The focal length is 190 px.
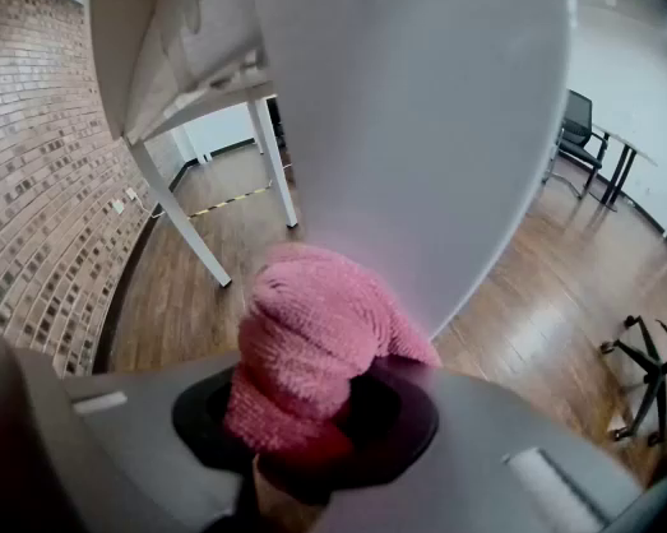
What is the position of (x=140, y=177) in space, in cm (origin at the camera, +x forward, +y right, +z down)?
(118.3, -180.9, -81.6)

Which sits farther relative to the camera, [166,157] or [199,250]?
[166,157]

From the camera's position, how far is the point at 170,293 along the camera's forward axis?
2.734 feet

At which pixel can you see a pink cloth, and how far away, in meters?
(301, 342), 0.066 meters

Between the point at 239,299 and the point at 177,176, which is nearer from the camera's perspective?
the point at 239,299

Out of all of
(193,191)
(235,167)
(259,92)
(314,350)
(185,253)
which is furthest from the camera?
(235,167)

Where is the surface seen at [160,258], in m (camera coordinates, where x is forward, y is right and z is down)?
(1.035, -1.202, -0.035)

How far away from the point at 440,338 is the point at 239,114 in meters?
3.643

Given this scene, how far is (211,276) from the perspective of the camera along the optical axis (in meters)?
0.904

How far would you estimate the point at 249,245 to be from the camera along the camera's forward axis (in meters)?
1.040

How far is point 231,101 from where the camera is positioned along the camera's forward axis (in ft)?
1.688

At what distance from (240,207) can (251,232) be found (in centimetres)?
40.2

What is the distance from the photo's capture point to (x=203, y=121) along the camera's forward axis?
83.18 inches

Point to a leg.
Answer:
[277, 172]

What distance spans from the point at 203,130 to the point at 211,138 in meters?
0.179

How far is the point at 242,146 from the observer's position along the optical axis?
2701 millimetres

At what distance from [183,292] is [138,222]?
99.7cm

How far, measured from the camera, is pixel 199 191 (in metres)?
1.695

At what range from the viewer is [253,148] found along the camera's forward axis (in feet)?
8.396
